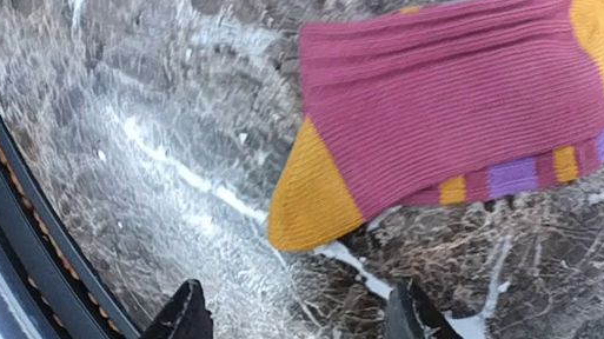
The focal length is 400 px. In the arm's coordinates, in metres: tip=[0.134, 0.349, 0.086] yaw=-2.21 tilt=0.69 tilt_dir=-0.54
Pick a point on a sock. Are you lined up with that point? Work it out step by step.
Sock: at (422, 97)
Spot straight below the gripper: (316, 236)
Offset right in the image ≈ 0.040 m
Offset up in the image ≈ 0.051 m
Image right, in the arm's axes = (cos(yaw), sin(yaw)) = (cos(-2.21), sin(-2.21)) = (-0.597, -0.803)
Image up, in the arm's axes = (-sin(yaw), cos(yaw)) = (0.803, -0.597)
Move = offset right × image right + offset up × image up = 0.040 × (-0.597, -0.803) + 0.051 × (0.803, -0.597) = (0.017, -0.063) m
Goal = tip + move = (0.134, 0.349) + (0.017, -0.063) = (0.151, 0.286) m
Length of the move = √(0.017² + (-0.063)²) = 0.065 m
Lined up (within 0.02 m)? 0.065 ≥ 0.02, so no
